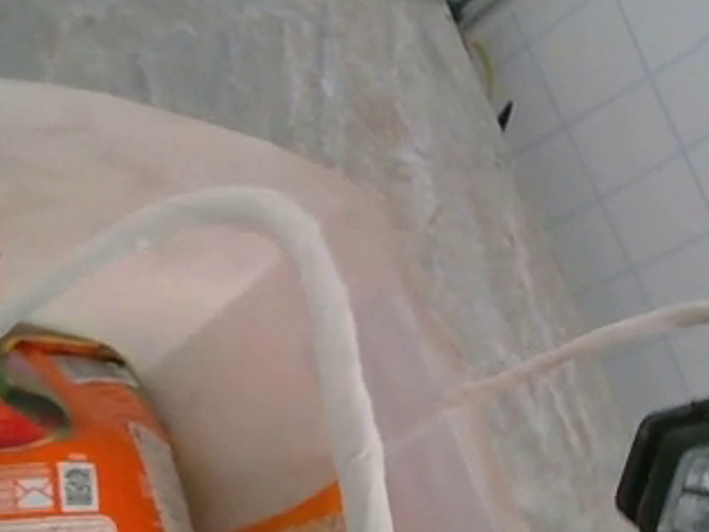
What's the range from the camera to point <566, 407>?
Approximately 0.686 m.
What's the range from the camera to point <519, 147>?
Approximately 0.857 m.
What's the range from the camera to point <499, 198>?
Approximately 0.741 m.
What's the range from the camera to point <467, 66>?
Approximately 0.792 m.
